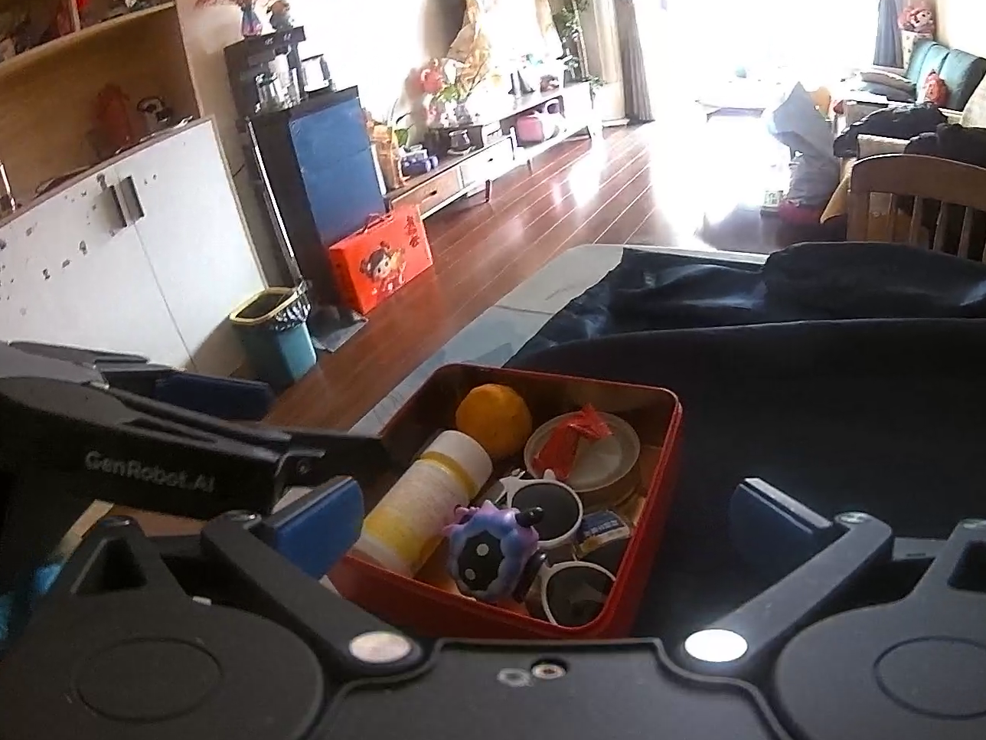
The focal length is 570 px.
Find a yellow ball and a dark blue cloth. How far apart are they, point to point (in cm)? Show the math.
Yellow ball: at (494, 414), depth: about 38.2 cm
Dark blue cloth: at (907, 380), depth: about 39.9 cm
Gap in the image plane: about 32.7 cm
Depth gap = 39.9 - 38.2 = 1.7 cm
Distance = sqrt(gap in the image plane^2 + depth gap^2) = sqrt(32.7^2 + 1.7^2) = 32.7 cm
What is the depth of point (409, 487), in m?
0.335
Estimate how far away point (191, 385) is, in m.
0.189
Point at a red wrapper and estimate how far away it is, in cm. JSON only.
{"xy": [562, 450], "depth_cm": 35.8}
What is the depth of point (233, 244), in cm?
182.1
